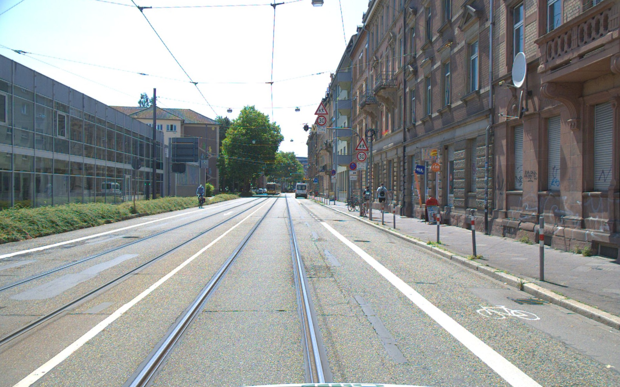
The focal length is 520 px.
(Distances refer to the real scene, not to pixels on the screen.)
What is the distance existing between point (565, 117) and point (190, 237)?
10.8m

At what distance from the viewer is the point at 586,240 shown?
11991 mm

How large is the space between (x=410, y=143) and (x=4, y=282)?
23.6 m

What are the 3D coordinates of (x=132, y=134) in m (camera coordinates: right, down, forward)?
(-15.45, -4.49, 44.13)

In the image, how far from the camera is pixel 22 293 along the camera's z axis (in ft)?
23.7

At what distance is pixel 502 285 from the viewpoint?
887 centimetres

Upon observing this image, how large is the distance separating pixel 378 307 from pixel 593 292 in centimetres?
349

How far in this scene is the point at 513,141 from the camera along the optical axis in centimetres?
1651

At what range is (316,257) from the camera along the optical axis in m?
11.7

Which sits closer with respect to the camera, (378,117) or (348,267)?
(348,267)

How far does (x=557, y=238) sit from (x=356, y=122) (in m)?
38.7

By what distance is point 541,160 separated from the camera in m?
14.5

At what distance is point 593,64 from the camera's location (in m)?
10.7

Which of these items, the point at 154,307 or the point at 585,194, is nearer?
the point at 154,307

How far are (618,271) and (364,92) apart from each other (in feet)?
123

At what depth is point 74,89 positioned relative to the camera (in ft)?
104

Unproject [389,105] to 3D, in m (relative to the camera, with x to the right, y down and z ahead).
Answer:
(4.98, -5.38, 34.79)

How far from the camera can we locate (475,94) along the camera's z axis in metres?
19.1

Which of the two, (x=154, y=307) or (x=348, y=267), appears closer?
(x=154, y=307)

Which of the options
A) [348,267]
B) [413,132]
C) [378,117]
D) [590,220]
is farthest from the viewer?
[378,117]

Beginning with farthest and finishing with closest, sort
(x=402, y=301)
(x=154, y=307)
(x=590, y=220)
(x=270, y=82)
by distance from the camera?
(x=270, y=82) > (x=590, y=220) > (x=402, y=301) > (x=154, y=307)

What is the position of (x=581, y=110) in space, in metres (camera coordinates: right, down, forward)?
(6.33, -1.81, 12.40)

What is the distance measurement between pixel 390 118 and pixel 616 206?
2398 centimetres
